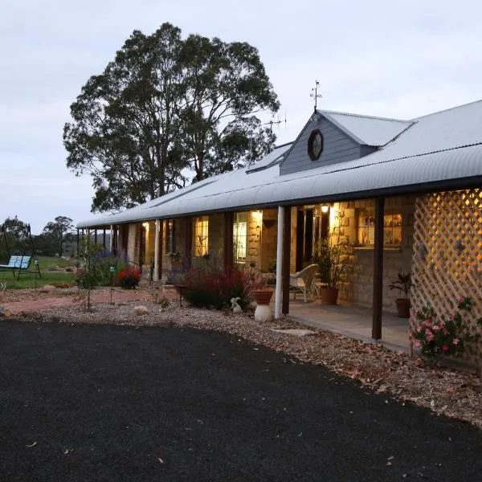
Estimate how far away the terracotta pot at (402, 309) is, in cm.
914.1
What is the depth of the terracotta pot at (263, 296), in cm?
899.2
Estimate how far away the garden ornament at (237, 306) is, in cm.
973.4
